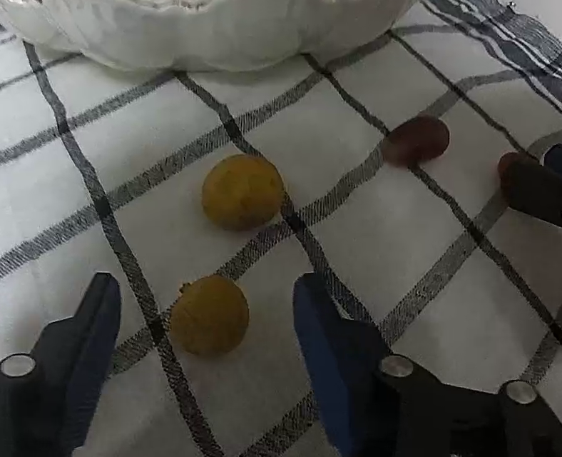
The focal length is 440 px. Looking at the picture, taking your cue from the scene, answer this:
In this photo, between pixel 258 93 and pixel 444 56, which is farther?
pixel 444 56

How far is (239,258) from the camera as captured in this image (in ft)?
0.490

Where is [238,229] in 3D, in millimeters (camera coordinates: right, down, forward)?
(-15, 0, 155)

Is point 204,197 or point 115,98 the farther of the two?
point 115,98

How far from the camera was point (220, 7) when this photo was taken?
0.126 meters

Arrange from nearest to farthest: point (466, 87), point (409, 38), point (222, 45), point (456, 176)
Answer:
1. point (222, 45)
2. point (456, 176)
3. point (466, 87)
4. point (409, 38)

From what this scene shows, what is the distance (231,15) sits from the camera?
131 mm

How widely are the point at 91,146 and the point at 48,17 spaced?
5.8cm

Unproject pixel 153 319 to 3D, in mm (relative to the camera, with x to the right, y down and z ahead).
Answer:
(-40, 30, 134)

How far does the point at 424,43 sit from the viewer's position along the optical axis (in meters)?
0.234

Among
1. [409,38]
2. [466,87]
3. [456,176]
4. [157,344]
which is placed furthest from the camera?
[409,38]

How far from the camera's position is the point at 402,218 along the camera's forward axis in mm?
164

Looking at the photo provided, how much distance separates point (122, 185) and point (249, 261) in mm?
59

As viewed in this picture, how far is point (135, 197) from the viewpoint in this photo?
0.159m

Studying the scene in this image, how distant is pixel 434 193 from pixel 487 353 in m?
0.068

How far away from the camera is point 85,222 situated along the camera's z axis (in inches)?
5.91

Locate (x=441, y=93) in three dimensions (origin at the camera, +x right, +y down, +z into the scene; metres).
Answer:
(0.085, -0.066, 0.209)

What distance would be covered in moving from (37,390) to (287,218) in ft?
0.357

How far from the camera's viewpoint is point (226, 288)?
0.125m

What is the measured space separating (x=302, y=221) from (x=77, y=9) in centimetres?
11.0

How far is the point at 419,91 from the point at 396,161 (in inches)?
2.28

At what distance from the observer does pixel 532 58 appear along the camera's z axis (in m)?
0.242

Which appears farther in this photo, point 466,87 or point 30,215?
point 466,87
